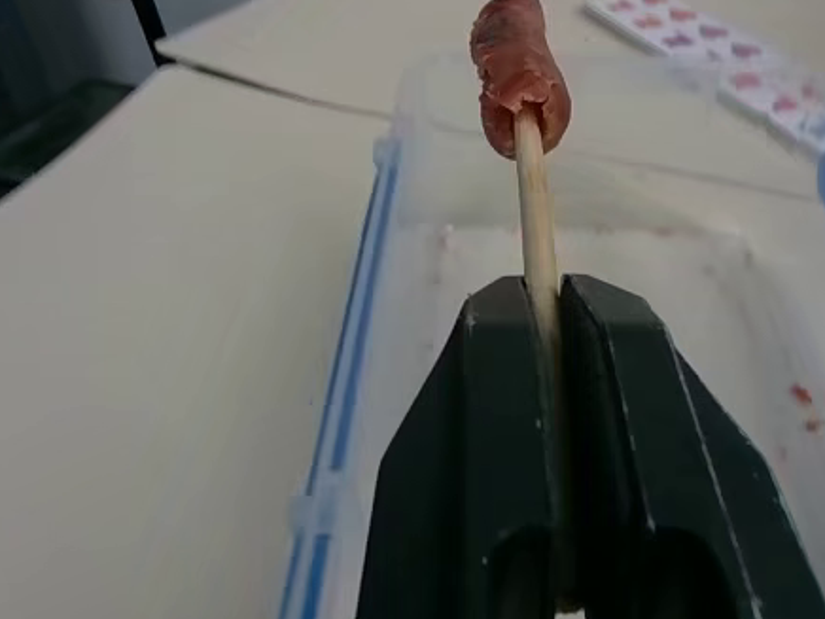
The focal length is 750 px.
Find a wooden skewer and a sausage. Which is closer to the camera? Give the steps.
Wooden skewer: pixel (536, 205), depth ≈ 11.0 cm
Sausage: pixel (513, 70), depth ≈ 13.5 cm
Compare the depths: 11.0 < 13.5
Closer: wooden skewer
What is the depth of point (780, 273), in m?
0.270
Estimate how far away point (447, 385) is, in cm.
7.2
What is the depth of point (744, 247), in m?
0.280
